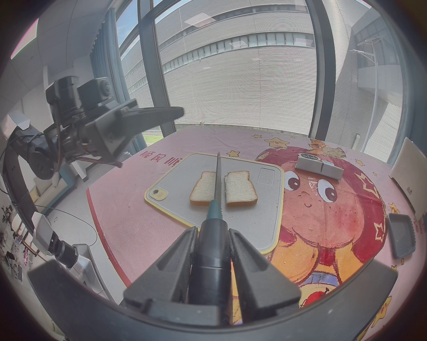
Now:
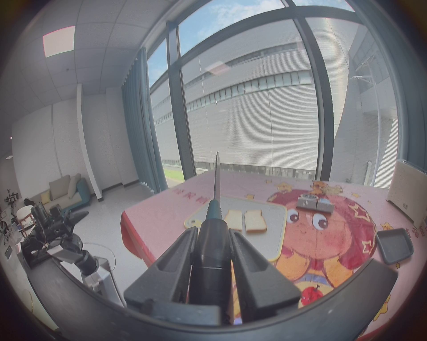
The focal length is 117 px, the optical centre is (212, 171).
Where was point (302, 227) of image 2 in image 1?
[306, 196]
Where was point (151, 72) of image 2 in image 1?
[120, 30]
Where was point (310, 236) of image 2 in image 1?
[317, 211]
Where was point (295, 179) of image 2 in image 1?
[290, 136]
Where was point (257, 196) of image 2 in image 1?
[244, 154]
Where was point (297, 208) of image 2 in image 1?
[296, 170]
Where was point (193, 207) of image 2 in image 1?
[160, 172]
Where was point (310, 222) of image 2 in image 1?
[315, 190]
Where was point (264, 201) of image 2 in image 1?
[252, 160]
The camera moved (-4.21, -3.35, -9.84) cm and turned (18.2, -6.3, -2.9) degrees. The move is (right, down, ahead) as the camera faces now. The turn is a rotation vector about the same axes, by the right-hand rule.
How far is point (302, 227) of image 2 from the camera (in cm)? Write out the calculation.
Same point in image 1: (306, 196)
Lens distortion: too large to triangulate
Depth by eye ~ 22.6 cm
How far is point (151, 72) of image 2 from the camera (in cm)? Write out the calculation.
Same point in image 1: (120, 30)
Lens distortion: too large to triangulate
Depth by eye ~ 139.9 cm
